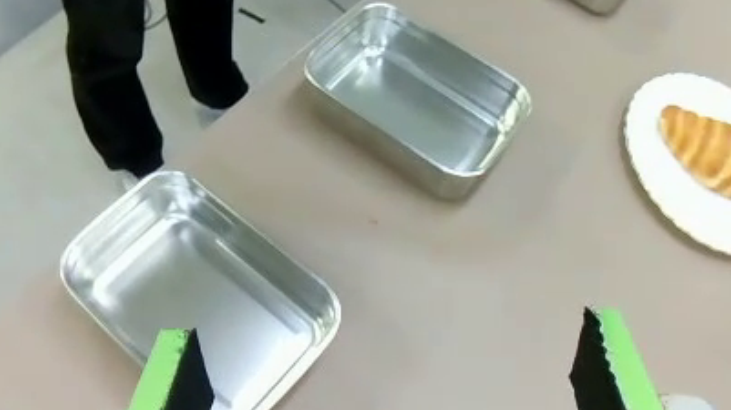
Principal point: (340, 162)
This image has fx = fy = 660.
Tell me the coordinates of the croissant in the camera's frame of reference, where the axes are x right, y up, z backward, in centimetres.

(36.7, 1.8, -59.1)

